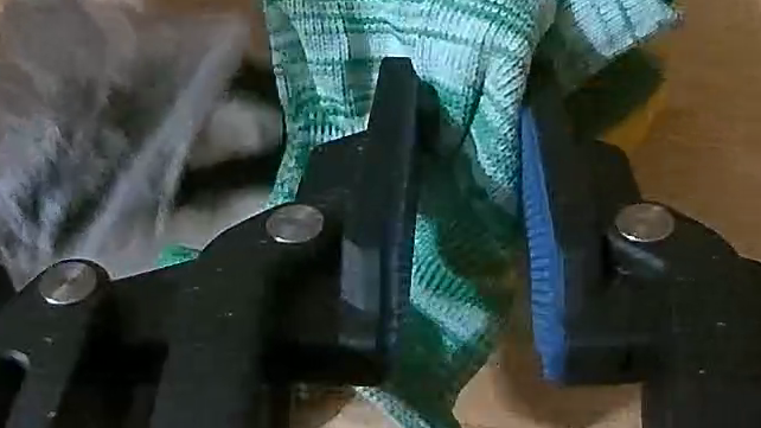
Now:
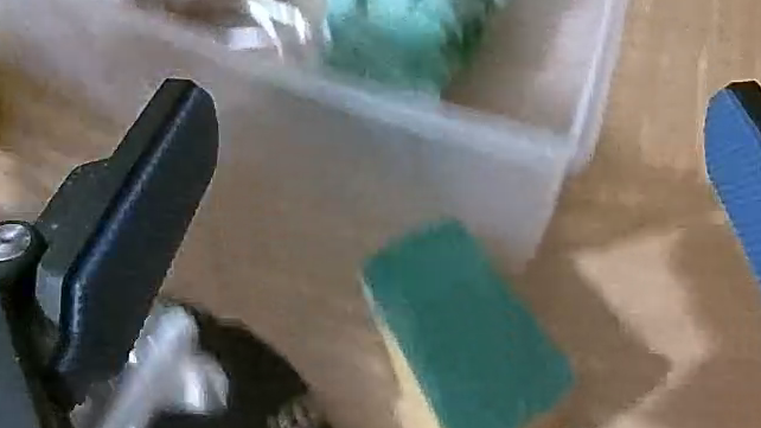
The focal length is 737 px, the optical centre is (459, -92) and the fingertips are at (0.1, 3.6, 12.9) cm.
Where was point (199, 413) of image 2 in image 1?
[255, 154]
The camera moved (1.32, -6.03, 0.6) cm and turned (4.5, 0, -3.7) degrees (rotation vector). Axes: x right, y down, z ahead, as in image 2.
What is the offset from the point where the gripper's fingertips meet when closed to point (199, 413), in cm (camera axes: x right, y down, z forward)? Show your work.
Match in image 1: (255, 154)
Lens distortion: too large to triangulate
Depth by eye ~ 14.2 cm
Right of the camera ~ -6.4 cm
Down from the camera ~ 12.5 cm
Offset = (right, down, depth) - fingertips = (-6.4, 12.5, 14.2) - (0.1, 3.6, 12.9) = (-6.5, 8.9, 1.3) cm
If I closed now, would that point be between the fingertips? no
